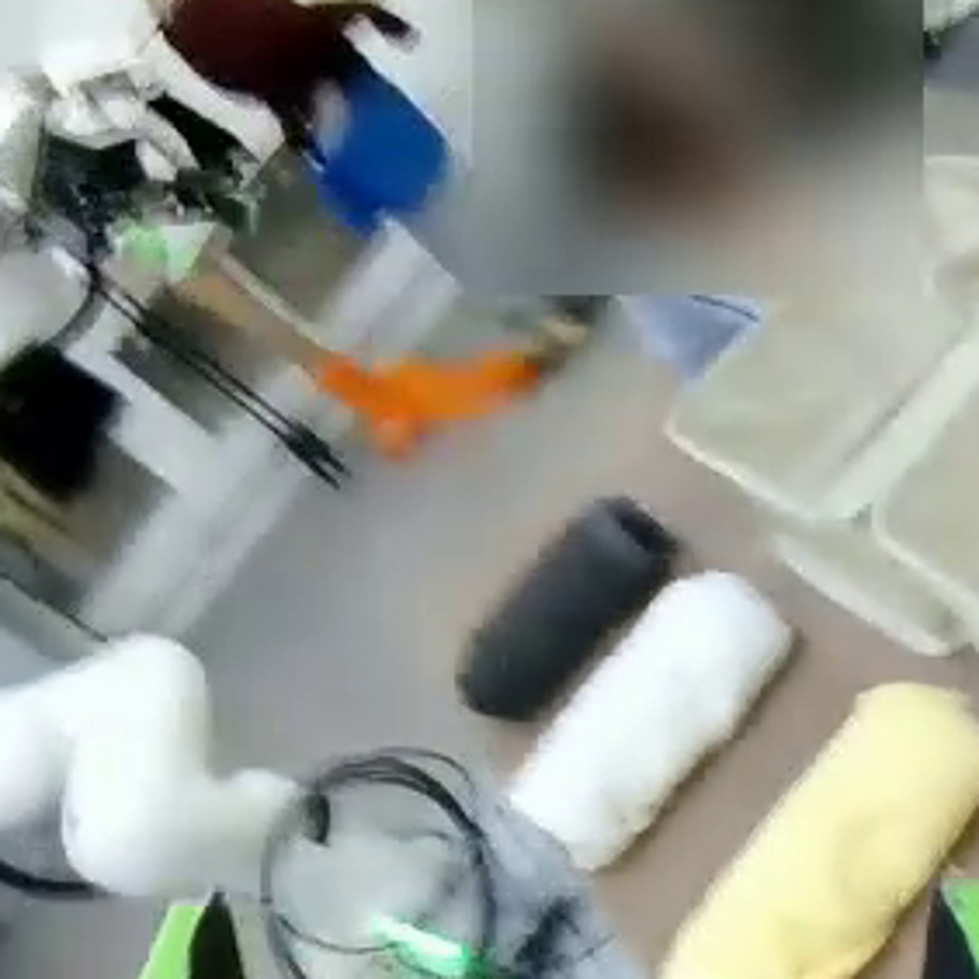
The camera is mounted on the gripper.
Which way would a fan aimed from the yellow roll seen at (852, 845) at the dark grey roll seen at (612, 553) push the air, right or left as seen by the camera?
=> left
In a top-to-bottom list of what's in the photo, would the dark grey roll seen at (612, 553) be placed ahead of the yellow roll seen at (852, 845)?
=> yes
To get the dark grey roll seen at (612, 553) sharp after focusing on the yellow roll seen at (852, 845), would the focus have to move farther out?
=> yes
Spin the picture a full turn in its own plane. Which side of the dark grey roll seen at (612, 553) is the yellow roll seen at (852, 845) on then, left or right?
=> right
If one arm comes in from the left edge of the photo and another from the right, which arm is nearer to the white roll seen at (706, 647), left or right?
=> right
